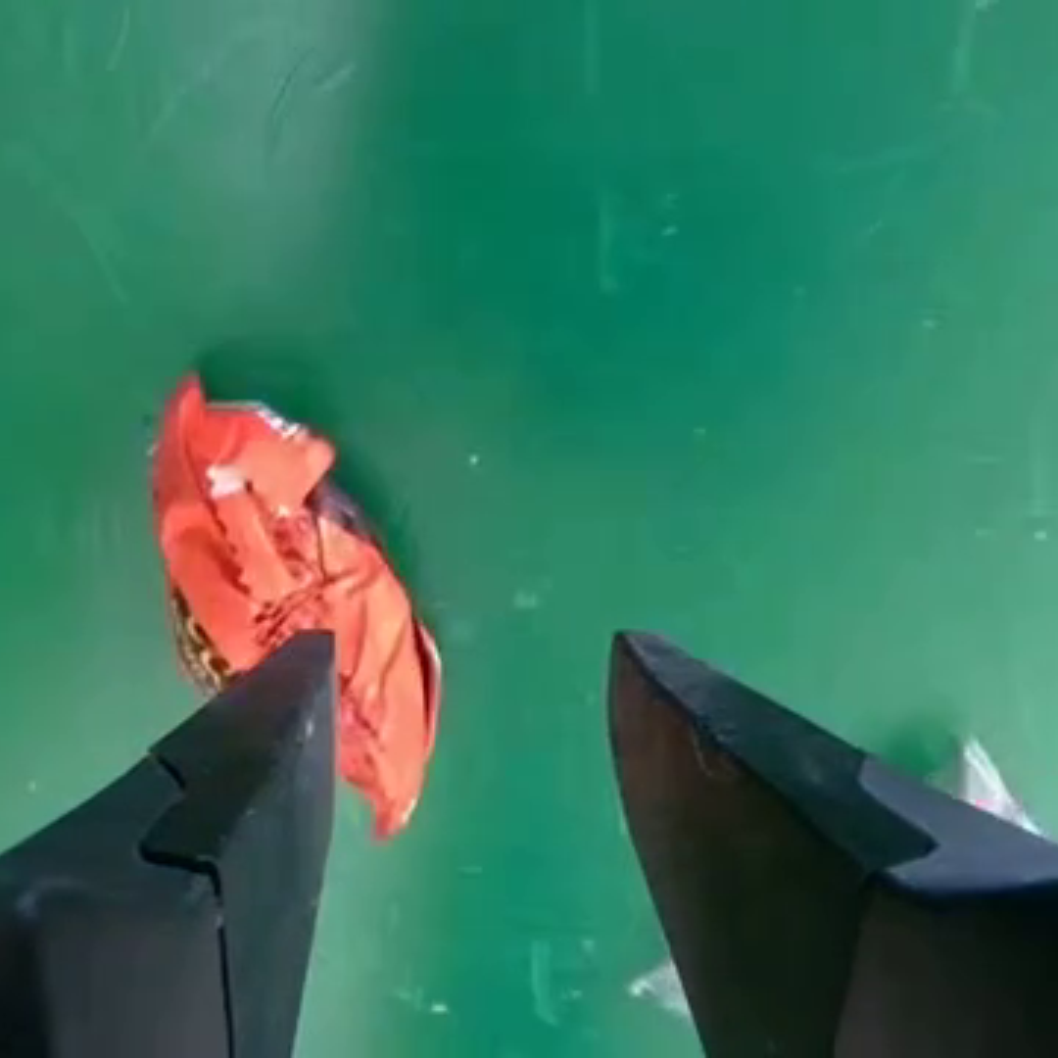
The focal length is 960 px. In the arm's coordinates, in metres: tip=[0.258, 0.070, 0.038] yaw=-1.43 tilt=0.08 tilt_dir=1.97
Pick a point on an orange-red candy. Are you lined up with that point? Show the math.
Orange-red candy: at (280, 583)
Going straight down, the gripper lands at: (496, 542)
Error right in the picture ≈ -0.029 m
Error up in the picture ≈ 0.001 m
Picture right, in the arm's axes = (cos(yaw), sin(yaw)) = (cos(-1.43), sin(-1.43)) = (0.140, -0.990)
Picture up, in the arm's axes = (-sin(yaw), cos(yaw)) = (0.990, 0.140)
Move = error right · picture right + error up · picture up = -0.029 · (0.140, -0.990) + 0.001 · (0.990, 0.140) = (-0.003, 0.029) m
Goal = tip + move = (0.258, 0.070) + (-0.003, 0.029) = (0.255, 0.099) m
Length of the move = √((-0.003)² + 0.029²) = 0.029 m
Lined up (within 0.02 m)? 0.029 ≥ 0.02, so no
